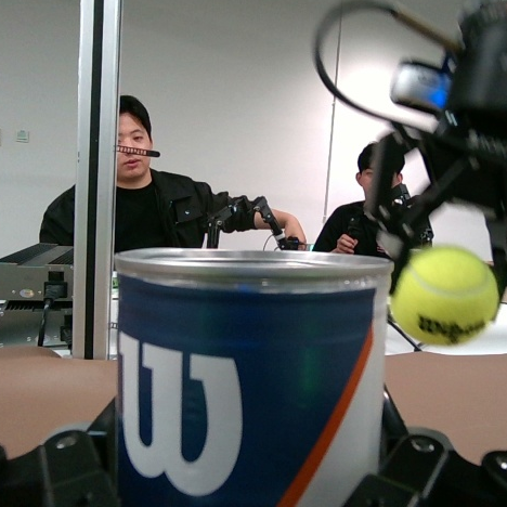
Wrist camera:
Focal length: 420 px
- Is the gripper going to be short of the tennis ball at column 445, row 298 even after moving 3.1 cm in the direction it points? True or false?
- True
- Does the can at column 250, row 399 lie closer than 7 cm to the tips of the claw? True or false?
- False
- What lateral correction lines the TCP up with the tennis ball at column 445, row 298?
- Right: 9.7 cm
